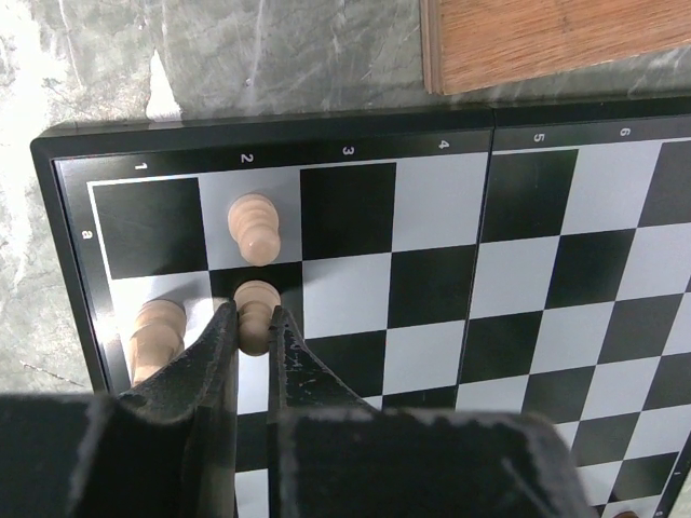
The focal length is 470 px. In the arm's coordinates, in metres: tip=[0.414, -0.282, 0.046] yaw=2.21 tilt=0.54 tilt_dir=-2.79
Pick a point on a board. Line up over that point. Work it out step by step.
Board: at (498, 42)
Where the gripper would land: (255, 297)
Offset right in the picture: about 0.074 m
Offset up in the picture: about 0.082 m
Picture right, in the arm's axes = (cos(yaw), sin(yaw)) = (cos(2.21), sin(2.21)) = (-0.597, 0.803)
Picture up, in the arm's axes = (-sin(yaw), cos(yaw)) = (-0.803, -0.597)
Move = offset right * picture right + offset up * picture up = 0.074 * (-0.597, 0.803) + 0.082 * (-0.803, -0.597) = (-0.110, 0.010) m
Goal = tip + move = (0.414, -0.282) + (-0.110, 0.010) = (0.304, -0.272) m
Distance to move = sqrt((-0.110)^2 + 0.010^2) = 0.110 m
Lined up before moving (within 0.02 m)? 0.110 >= 0.02, so no
